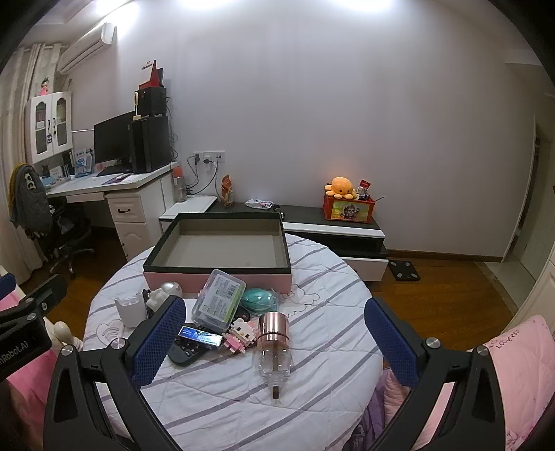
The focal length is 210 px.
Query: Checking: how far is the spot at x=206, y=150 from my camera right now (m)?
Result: 1.42 metres.
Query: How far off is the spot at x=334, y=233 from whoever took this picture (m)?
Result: 1.25 metres.
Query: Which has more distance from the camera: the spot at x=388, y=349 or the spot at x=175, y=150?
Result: The spot at x=175, y=150.
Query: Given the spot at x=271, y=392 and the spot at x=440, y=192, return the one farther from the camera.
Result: The spot at x=440, y=192.
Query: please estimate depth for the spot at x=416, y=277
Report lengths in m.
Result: 1.45 metres.
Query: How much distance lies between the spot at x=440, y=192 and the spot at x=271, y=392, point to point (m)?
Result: 1.94 metres.
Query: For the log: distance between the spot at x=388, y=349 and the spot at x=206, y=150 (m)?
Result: 1.60 metres.
